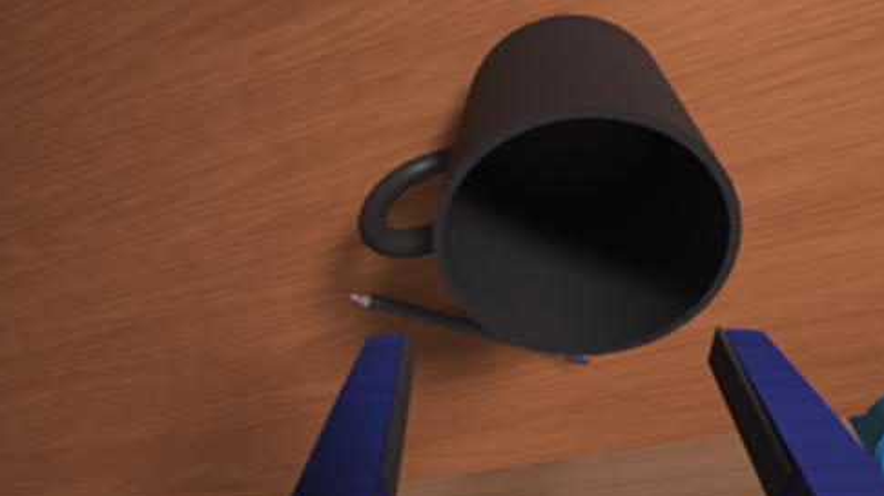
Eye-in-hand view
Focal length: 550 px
How far from the tips of my gripper is the mug? No need to be exact. Roughly 174 mm.
What's the along-axis gap between the gripper tips and the pen? No need to be exact. Roughly 157 mm.
Is the pen on the gripper's right or left side? Left.
how much further forward from fingertips to pixel <642, 130>
No need to be exact. Roughly 156 mm.
Pixel <460, 86>: how far in front of the fingers, along the direction the hand points? No need to be exact. Roughly 165 mm.
How far do I shift left or right to line up with pixel <642, 130>? No need to be exact. 55 mm right.
Would a move to the left bring the gripper in line with pixel <460, 86>? Write 1 for yes and 0 for no. 1
